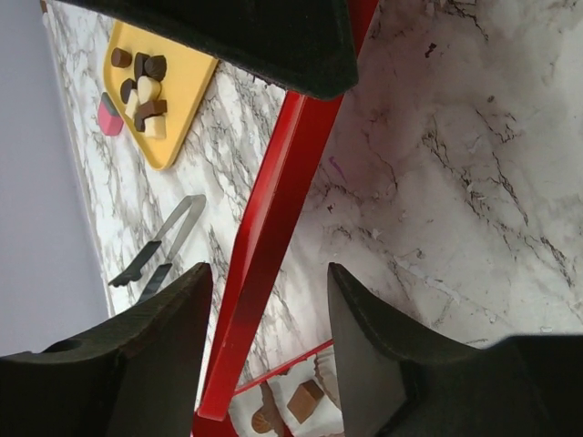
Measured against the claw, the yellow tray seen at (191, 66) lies left.
